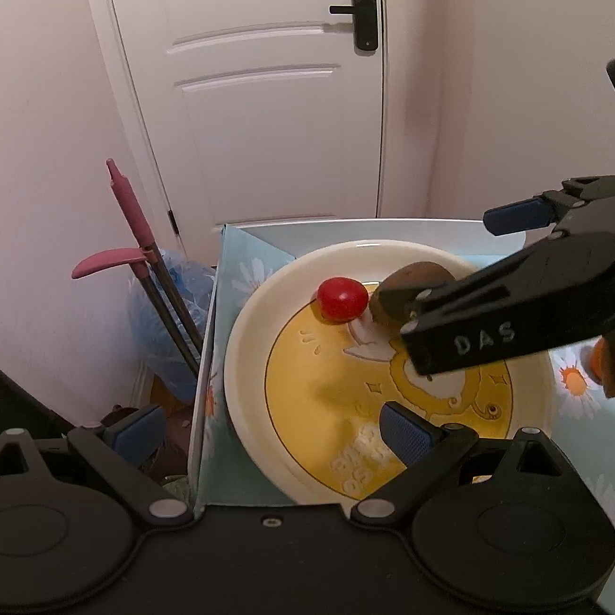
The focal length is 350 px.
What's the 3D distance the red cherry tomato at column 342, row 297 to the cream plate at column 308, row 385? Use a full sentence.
Between the red cherry tomato at column 342, row 297 and the cream plate at column 308, row 385, the distance is 61mm.

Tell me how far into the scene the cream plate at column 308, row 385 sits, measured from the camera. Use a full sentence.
From the viewpoint of this photo, the cream plate at column 308, row 385 is 216mm away.

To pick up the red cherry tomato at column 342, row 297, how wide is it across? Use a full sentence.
The true width of the red cherry tomato at column 342, row 297 is 34mm.

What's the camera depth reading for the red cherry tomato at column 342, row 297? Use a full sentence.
The camera depth at the red cherry tomato at column 342, row 297 is 228mm.

